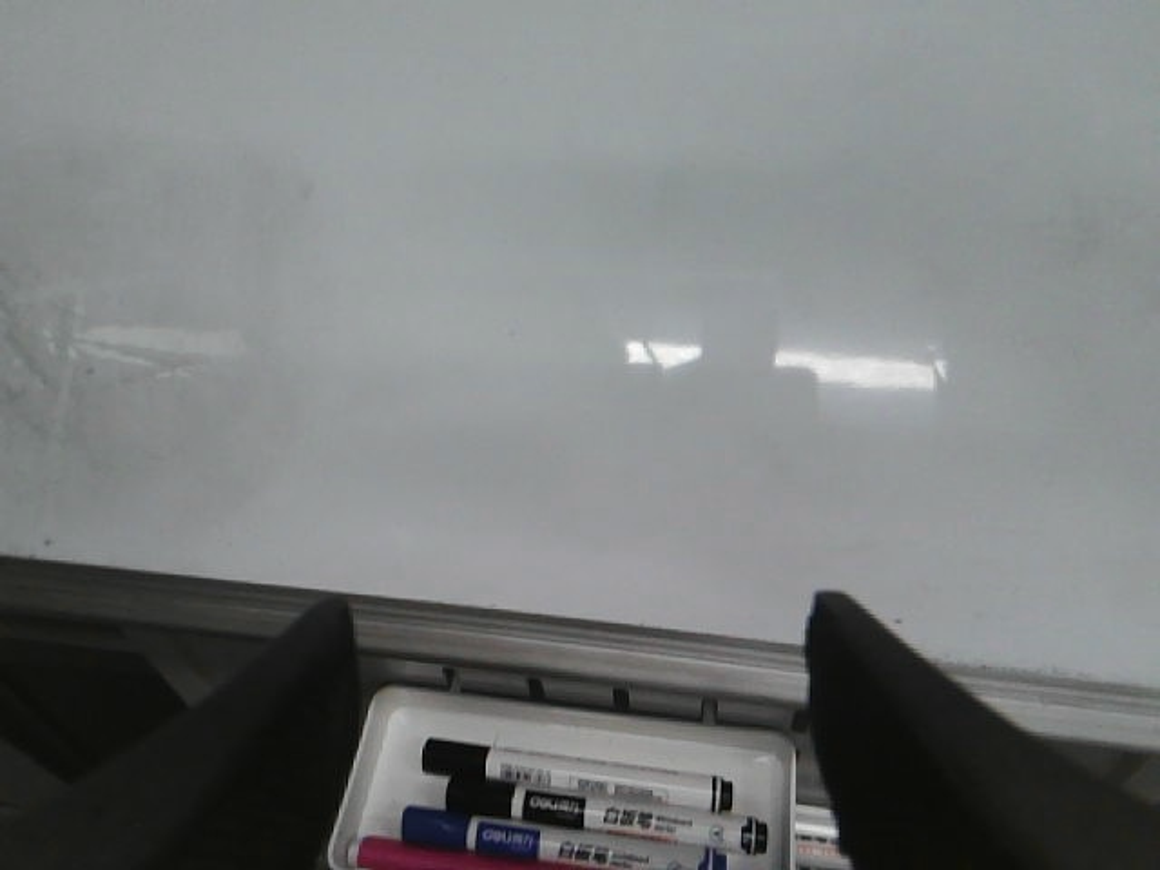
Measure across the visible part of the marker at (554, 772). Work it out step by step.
Physical size ≈ 14.3 cm
Edges: (422, 754), (731, 796)
Apparent size = √((731 - 422)² + (796 - 754)²) = 312 px
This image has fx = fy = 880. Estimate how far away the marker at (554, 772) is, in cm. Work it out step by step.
Distance = focal length × physical size / apparent size = 880 × 14.3 / 312 = 40.3 cm
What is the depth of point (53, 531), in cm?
31.4
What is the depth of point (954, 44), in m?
0.247
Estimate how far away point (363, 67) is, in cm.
27.4
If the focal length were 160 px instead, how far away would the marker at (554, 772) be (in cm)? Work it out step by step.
Distance = focal length × physical size / apparent size = 160 × 14.3 / 312 = 7.3 cm
